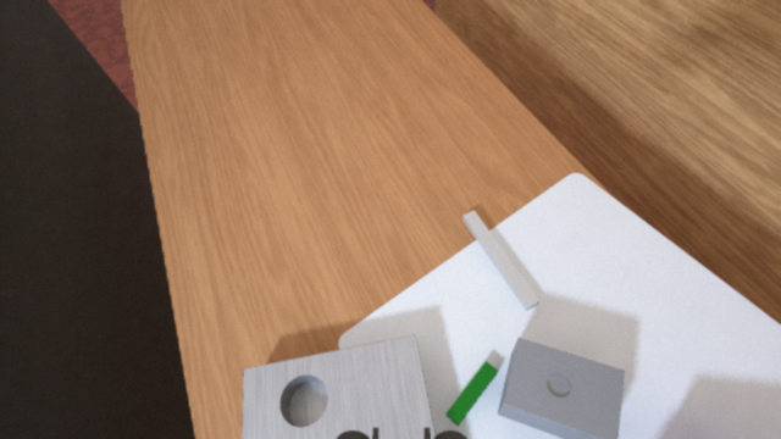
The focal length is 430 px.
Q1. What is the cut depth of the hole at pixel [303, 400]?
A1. Approximately 3.1 cm

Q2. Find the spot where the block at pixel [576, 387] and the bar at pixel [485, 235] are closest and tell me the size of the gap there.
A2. Approximately 5.2 cm

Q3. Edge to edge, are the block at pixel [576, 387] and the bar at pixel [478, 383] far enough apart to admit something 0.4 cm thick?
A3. Yes

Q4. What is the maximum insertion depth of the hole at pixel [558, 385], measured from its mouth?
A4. Approximately 0.3 cm

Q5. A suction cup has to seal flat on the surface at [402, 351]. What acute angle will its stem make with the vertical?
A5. Approximately 0°

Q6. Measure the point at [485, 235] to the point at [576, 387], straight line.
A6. Approximately 20.0 cm

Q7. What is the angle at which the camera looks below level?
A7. Approximately 57°

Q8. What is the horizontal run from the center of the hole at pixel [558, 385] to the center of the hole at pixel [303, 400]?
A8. Approximately 23.8 cm

